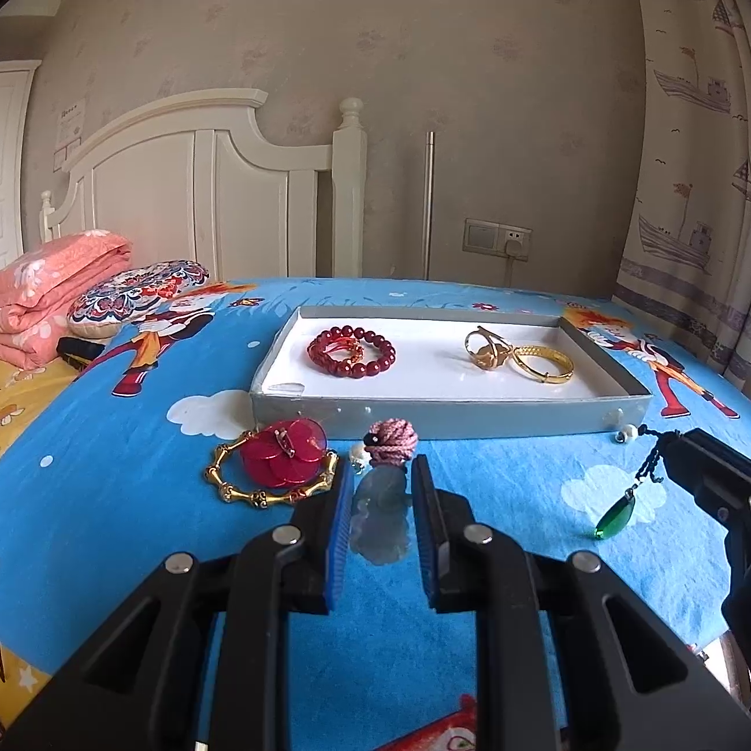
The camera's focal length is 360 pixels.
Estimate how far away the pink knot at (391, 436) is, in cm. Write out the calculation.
True size: about 1.7 cm
Edges: (391, 419), (391, 465)
Apparent size = 465 - 419 = 46 px
Depth = focal length * true size / apparent size = 360 * 1.7 / 46 = 13.3 cm
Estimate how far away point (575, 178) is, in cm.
72.0
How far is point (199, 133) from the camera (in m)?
0.75
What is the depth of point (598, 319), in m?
0.50
